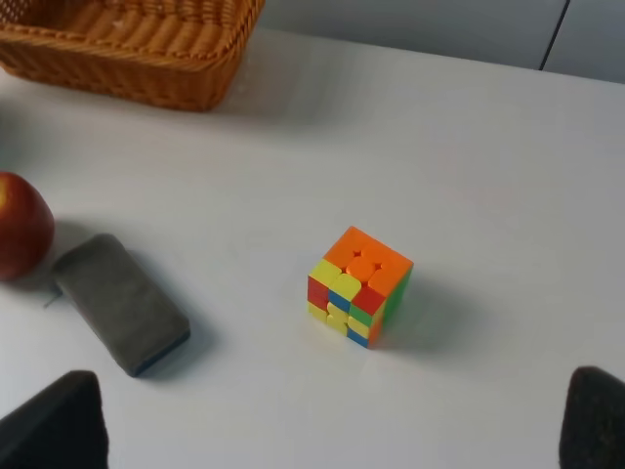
Seen from the camera, which direction should I sweep my arm to get from the eraser over to the apple: right or left? Left
A stop to keep the apple from being dragged toward the gripper should go on which side of the apple, right or left, in the camera's view? Right
Someone who gets it right says the eraser is on which side of the gripper in the camera view, left or right? Left
